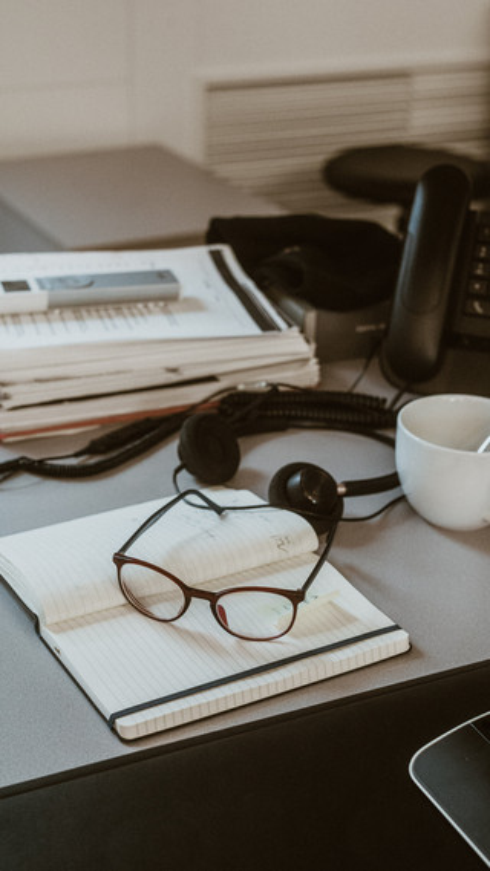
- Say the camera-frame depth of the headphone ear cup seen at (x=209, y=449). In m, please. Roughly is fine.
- 1.22m
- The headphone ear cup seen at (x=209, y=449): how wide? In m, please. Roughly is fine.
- 0.06m
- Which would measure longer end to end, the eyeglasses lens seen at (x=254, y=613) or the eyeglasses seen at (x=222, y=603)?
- the eyeglasses
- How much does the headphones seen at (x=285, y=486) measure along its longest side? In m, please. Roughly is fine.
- 0.17m
